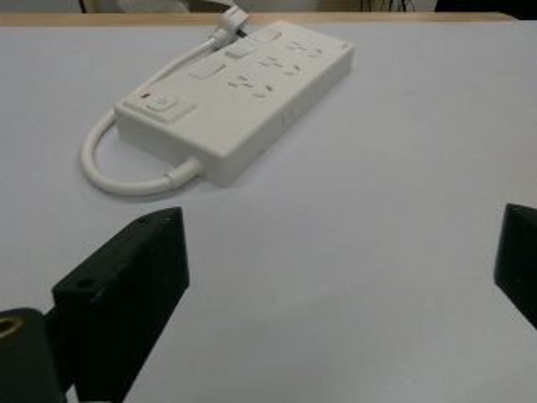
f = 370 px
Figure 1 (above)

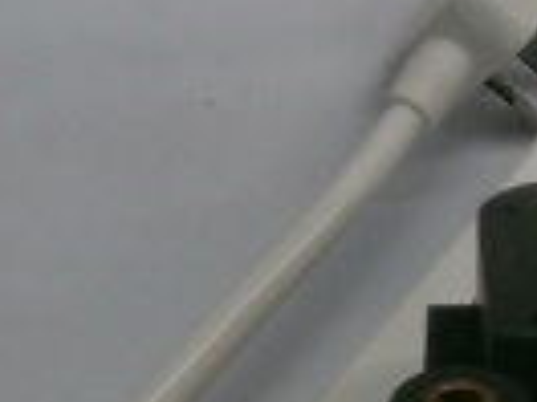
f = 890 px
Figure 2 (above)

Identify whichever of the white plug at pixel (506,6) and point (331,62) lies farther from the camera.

point (331,62)

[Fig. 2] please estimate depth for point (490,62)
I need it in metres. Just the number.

0.161

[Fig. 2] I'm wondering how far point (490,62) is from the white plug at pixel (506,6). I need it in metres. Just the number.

0.011

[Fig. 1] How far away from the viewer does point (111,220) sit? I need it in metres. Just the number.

0.204

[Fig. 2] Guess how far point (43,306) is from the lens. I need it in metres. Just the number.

0.158

